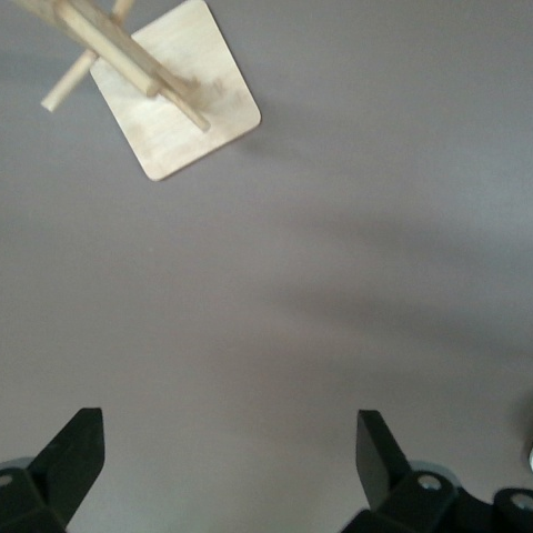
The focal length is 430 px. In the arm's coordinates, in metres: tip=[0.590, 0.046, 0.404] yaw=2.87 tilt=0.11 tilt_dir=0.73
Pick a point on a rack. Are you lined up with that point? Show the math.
Rack: pixel (176, 100)
Where the gripper would land: (267, 261)
Error right in the image ~ -0.073 m
Error up in the image ~ 0.174 m
Image right, in the arm's axes = (cos(yaw), sin(yaw)) = (cos(2.87), sin(2.87)) = (-0.963, 0.268)
Image up, in the arm's axes = (-sin(yaw), cos(yaw)) = (-0.268, -0.963)
Move = error right * image right + error up * image up = -0.073 * (-0.963, 0.268) + 0.174 * (-0.268, -0.963) = (0.024, -0.187) m
New position = tip + move = (0.590, 0.046) + (0.024, -0.187) = (0.614, -0.141) m
Distance to move = sqrt(0.024**2 + (-0.187)**2) = 0.189 m
Lined up (within 0.02 m)? 0.189 >= 0.02, so no
